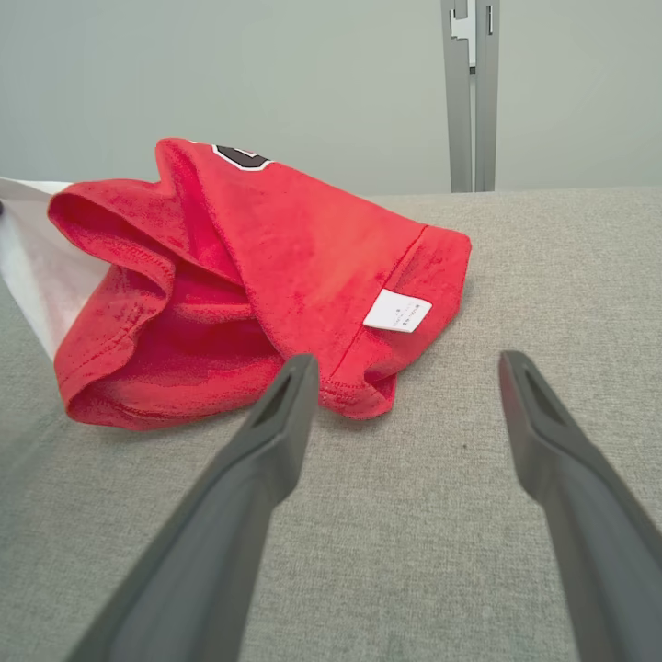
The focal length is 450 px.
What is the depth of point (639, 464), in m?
0.21
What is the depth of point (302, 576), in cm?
19.6
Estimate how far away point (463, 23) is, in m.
0.62
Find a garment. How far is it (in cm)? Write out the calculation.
Location: (245, 268)
Edge pixels: (10, 291), (466, 269)
Size in pixels = sqrt((466 - 10)**2 + (291 - 269)**2) = 457 px
Physical size ~ 25.4 cm
Distance from the camera = focal length * physical size / size in pixels = 450 * 25.4 / 457 = 25.0 cm
